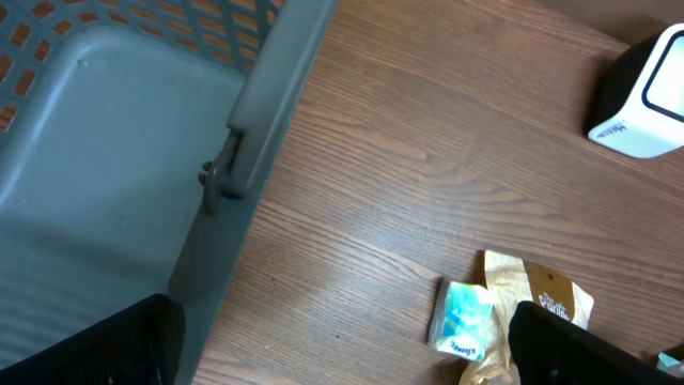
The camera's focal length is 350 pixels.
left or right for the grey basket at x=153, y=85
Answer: Left.
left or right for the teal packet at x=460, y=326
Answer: Right.
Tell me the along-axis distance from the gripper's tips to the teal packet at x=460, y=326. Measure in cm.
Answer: Approximately 18.5 cm.
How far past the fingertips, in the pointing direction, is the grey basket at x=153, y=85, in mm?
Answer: Approximately 291 mm.
